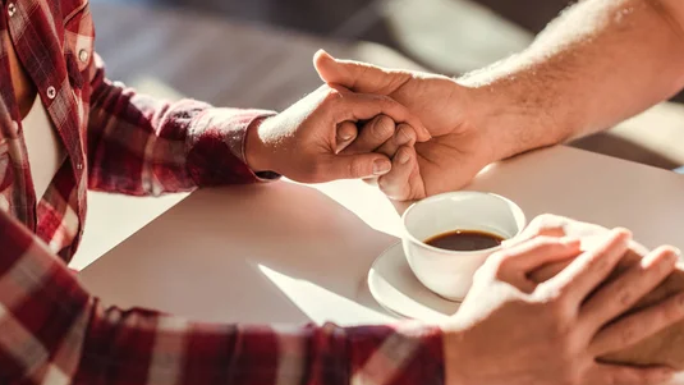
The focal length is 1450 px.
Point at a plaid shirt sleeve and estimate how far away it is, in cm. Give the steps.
Pixel: (163, 141)
Edges: (87, 129), (275, 175)
Apparent size = sqrt((275 - 87)**2 + (175 - 129)**2) = 194 px
True size ~ 17.5 cm
Distance from the camera = focal length * true size / apparent size = 1450 * 17.5 / 194 = 130.8 cm
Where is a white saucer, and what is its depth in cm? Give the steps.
Pixel: (405, 289)
Edges: (373, 262), (444, 319)
Apparent size = sqrt((444 - 373)**2 + (319 - 262)**2) = 91 px
True size ~ 6.7 cm
Distance from the camera = focal length * true size / apparent size = 1450 * 6.7 / 91 = 106.8 cm
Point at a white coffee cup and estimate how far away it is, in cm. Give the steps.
Pixel: (448, 220)
Edges: (412, 270), (506, 198)
Apparent size = sqrt((506 - 412)**2 + (270 - 198)**2) = 118 px
True size ~ 9.0 cm
Distance from the camera = focal length * true size / apparent size = 1450 * 9.0 / 118 = 110.6 cm
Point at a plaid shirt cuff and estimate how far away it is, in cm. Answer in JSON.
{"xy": [395, 374], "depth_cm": 96.4}
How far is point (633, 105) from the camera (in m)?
1.371
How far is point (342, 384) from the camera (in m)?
0.959
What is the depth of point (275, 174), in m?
1.229
